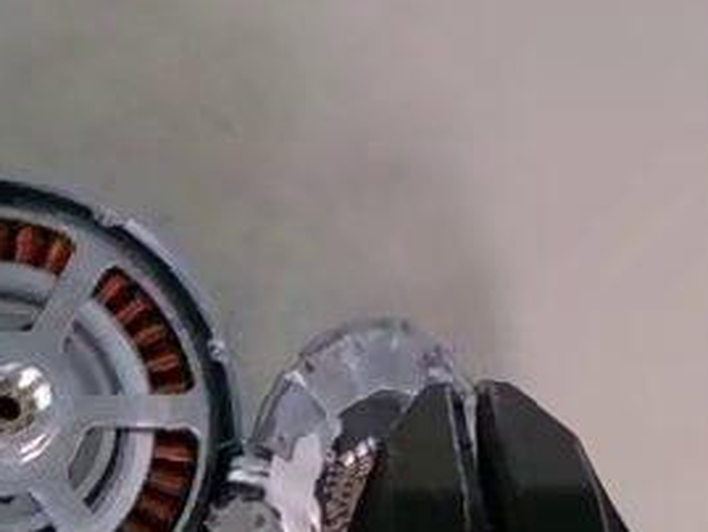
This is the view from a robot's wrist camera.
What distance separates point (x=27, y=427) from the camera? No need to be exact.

Point (x=27, y=427) sits about 0.17 m away.

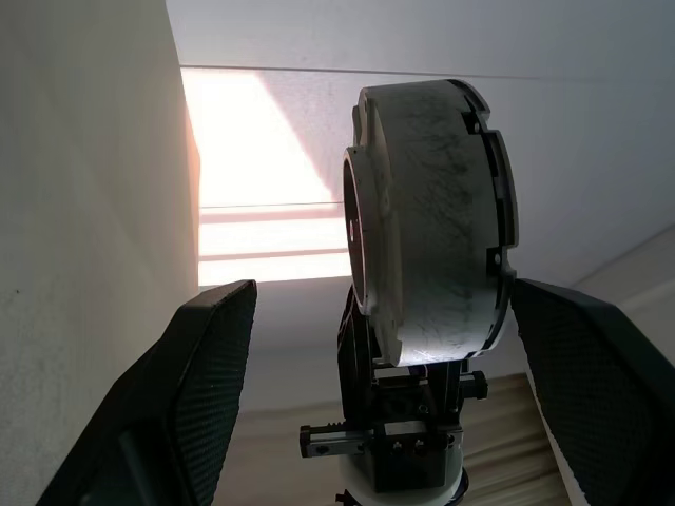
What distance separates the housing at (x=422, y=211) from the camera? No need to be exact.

The housing at (x=422, y=211) sits about 0.09 m away.

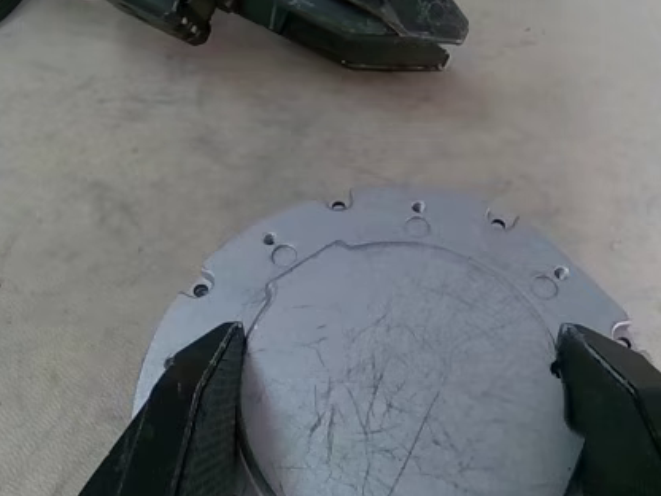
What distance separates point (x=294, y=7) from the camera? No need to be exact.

Point (x=294, y=7) sits about 0.15 m away.

